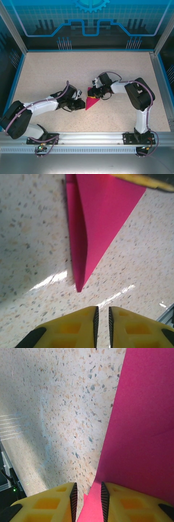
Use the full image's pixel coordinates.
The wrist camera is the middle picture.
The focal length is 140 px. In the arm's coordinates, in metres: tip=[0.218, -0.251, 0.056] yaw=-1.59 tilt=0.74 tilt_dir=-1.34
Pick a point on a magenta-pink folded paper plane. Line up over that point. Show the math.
Magenta-pink folded paper plane: pixel (94, 217)
Going straight down, the gripper lands at: (68, 286)
Offset right in the picture ≈ 0.028 m
Offset up in the picture ≈ 0.060 m
Picture right, in the arm's axes = (cos(yaw), sin(yaw)) = (cos(-1.59), sin(-1.59)) = (-0.019, -1.000)
Picture up, in the arm's axes = (-sin(yaw), cos(yaw)) = (1.000, -0.019)
Move = offset right * picture right + offset up * picture up = 0.028 * (-0.019, -1.000) + 0.060 * (1.000, -0.019) = (0.059, -0.029) m
Target = tip + move = (0.218, -0.251) + (0.059, -0.029) = (0.277, -0.280) m
Length of the move = sqrt(0.059^2 + (-0.029)^2) = 0.066 m
Lined up before the move (within 0.02 m)? 0.066 >= 0.02, so no
